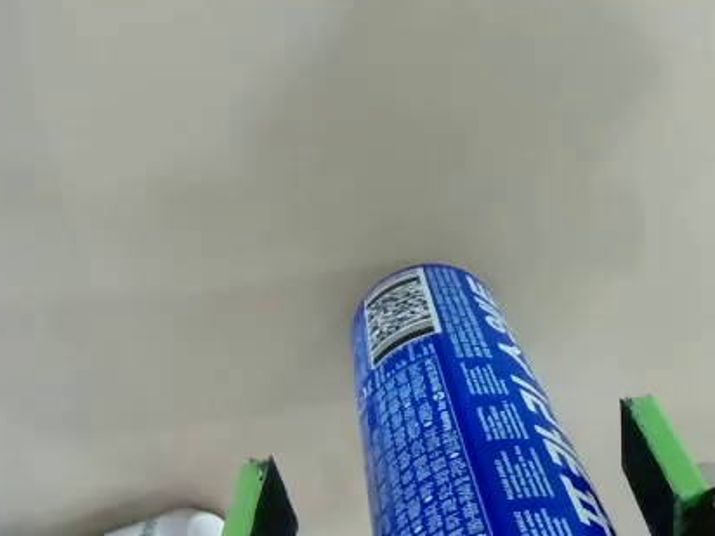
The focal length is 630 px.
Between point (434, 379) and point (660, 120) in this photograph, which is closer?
point (434, 379)

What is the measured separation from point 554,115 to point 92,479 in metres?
0.215

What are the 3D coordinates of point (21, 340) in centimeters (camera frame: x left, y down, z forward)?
(11.6, 2.6, 19.6)

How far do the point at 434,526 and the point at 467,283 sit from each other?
10.2 cm

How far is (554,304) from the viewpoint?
0.710 feet

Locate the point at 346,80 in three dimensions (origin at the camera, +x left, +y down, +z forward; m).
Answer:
(0.004, -0.054, 0.175)

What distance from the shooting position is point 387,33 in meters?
0.171

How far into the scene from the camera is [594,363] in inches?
9.07

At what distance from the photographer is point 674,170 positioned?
200mm

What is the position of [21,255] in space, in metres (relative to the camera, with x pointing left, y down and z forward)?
(0.109, -0.003, 0.184)

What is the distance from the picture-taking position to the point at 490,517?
0.102 meters

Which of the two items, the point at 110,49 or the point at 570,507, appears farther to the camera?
the point at 110,49

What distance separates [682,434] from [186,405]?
0.216 m

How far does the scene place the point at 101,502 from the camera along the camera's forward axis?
9.05 inches

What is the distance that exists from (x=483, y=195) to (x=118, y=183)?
11.3cm

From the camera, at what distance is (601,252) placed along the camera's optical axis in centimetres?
21.0

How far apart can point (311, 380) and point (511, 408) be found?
103mm

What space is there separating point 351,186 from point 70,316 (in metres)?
0.102

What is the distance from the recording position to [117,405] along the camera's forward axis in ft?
0.694

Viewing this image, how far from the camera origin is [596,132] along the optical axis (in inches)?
7.51

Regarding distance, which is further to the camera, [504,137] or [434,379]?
[504,137]
